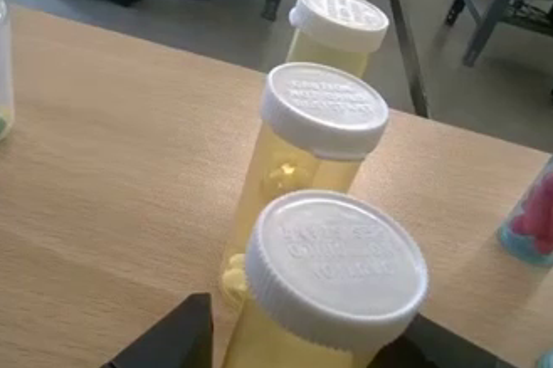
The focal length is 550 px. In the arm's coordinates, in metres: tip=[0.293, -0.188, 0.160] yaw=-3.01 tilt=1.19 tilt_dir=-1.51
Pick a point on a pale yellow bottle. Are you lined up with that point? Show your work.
Pale yellow bottle: pixel (342, 26)
Going straight down, the gripper lands at: (295, 313)
Offset right in the image ≈ 0.010 m
Offset up in the image ≈ 0.072 m
Image right, in the arm's axes = (cos(yaw), sin(yaw)) = (cos(-3.01), sin(-3.01)) = (-0.991, -0.131)
Image up, in the arm's axes = (-sin(yaw), cos(yaw)) = (0.131, -0.991)
Move = offset right * image right + offset up * image up = 0.010 * (-0.991, -0.131) + 0.072 * (0.131, -0.991) = (0.000, -0.073) m
Target = tip + move = (0.293, -0.188) + (0.000, -0.073) = (0.293, -0.261) m
Distance to move = sqrt(0.000^2 + (-0.073)^2) = 0.073 m
Lined up (within 0.02 m)? 0.073 >= 0.02, so no
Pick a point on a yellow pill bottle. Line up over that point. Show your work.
Yellow pill bottle: pixel (335, 259)
Going straight down, the gripper lands at: (295, 313)
Offset right in the image ≈ -0.004 m
Offset up in the image ≈ -0.018 m (measured in the arm's xy plane; from this camera angle, the point appears above the landing spot)
Image right, in the arm's axes = (cos(yaw), sin(yaw)) = (cos(-3.01), sin(-3.01)) = (-0.991, -0.131)
Image up, in the arm's axes = (-sin(yaw), cos(yaw)) = (0.131, -0.991)
Move = offset right * image right + offset up * image up = -0.004 * (-0.991, -0.131) + (-0.018) * (0.131, -0.991) = (0.002, 0.018) m
Target = tip + move = (0.293, -0.188) + (0.002, 0.018) = (0.295, -0.170) m
Distance to move = sqrt(0.002^2 + 0.018^2) = 0.018 m
Lined up already (within 0.02 m)? 0.018 < 0.02, so yes
